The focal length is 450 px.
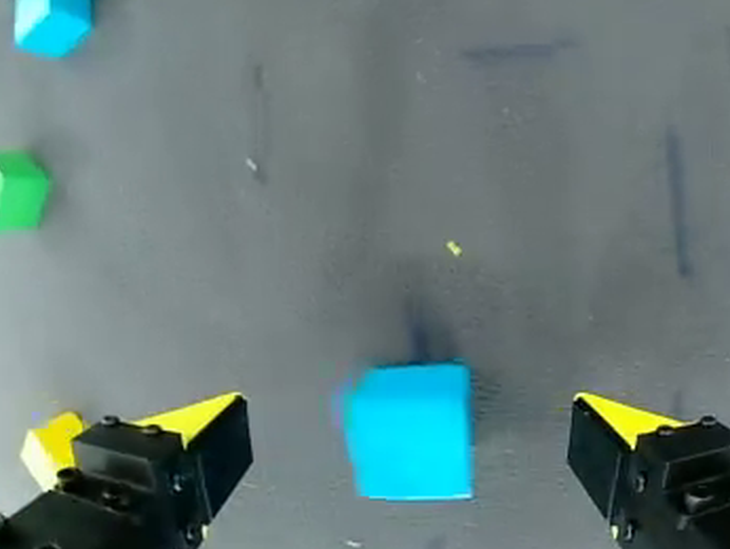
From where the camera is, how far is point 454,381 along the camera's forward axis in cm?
11.5

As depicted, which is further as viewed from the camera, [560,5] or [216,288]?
[216,288]

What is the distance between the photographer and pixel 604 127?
0.359 ft

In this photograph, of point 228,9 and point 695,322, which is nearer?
point 695,322

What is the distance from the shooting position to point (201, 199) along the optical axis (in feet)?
0.483

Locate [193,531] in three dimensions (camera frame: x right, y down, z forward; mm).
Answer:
(-36, 51, 74)

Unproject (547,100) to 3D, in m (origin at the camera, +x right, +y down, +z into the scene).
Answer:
(0.051, -0.050, 0.113)

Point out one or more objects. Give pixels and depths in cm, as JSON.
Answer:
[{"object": "blue cube", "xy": [410, 450], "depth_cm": 10.6}]

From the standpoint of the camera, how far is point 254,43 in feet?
0.446

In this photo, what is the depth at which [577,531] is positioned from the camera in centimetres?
12.5

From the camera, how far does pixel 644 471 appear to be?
6.4cm

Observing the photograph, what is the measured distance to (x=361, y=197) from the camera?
132 millimetres

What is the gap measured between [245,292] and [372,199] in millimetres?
53

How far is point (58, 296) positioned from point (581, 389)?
0.222 m

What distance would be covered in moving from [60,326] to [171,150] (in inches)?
4.31

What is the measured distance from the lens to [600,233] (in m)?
0.114

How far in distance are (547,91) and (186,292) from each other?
0.449ft

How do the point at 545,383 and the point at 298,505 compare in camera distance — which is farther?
the point at 298,505
